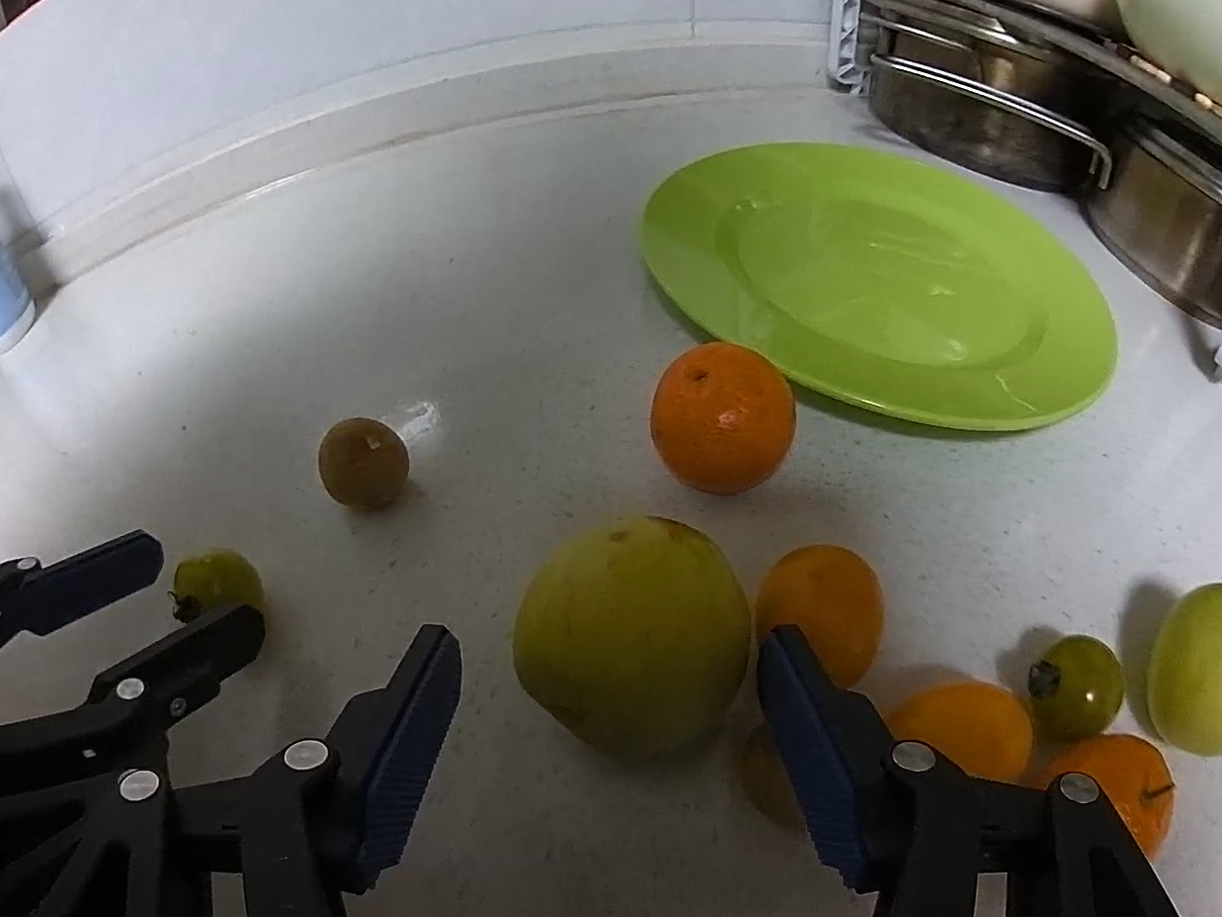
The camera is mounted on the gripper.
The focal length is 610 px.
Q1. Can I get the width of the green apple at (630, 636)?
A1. 4.6 cm

